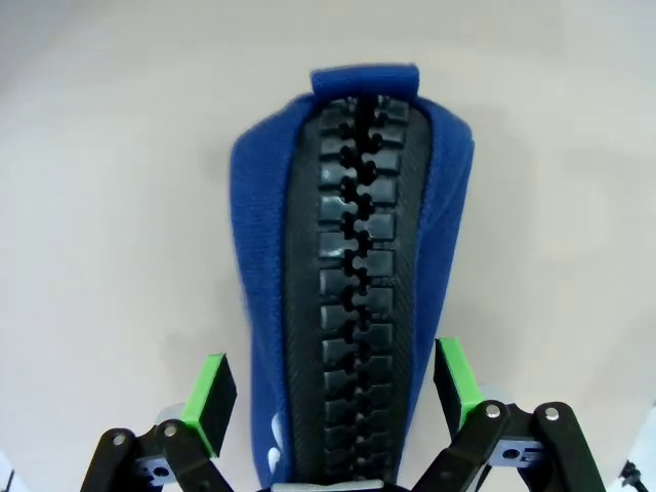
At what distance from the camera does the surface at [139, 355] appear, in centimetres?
18.7 centimetres.
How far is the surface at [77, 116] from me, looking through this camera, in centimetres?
15.6 centimetres.
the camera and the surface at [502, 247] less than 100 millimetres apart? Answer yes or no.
No.
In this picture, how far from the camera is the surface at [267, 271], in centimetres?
9.0 centimetres.
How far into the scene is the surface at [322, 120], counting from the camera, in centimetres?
8.9 centimetres.
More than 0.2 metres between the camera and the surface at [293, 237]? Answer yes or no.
No.
